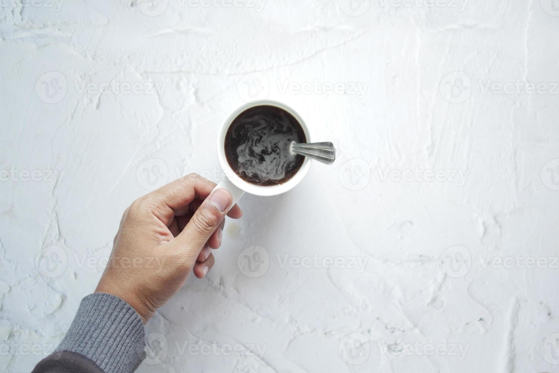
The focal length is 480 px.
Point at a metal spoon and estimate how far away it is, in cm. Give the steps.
Location: (316, 151)
Edges: (291, 146), (335, 155)
Span in pixels = √((335 − 291)² + (155 − 146)²) = 45 px
Actual span ≈ 3.5 cm
Depth = focal length × actual span ÷ span in pixels = 480 × 3.5 ÷ 45 = 37.3 cm
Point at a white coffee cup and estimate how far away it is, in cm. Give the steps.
Location: (246, 185)
Edges: (232, 204), (280, 103)
Span in pixels = √((280 − 232)² + (204 − 103)²) = 112 px
Actual span ≈ 9.2 cm
Depth = focal length × actual span ÷ span in pixels = 480 × 9.2 ÷ 112 = 39.4 cm
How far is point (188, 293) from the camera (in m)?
0.46
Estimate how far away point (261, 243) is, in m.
0.46
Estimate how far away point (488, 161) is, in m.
0.46
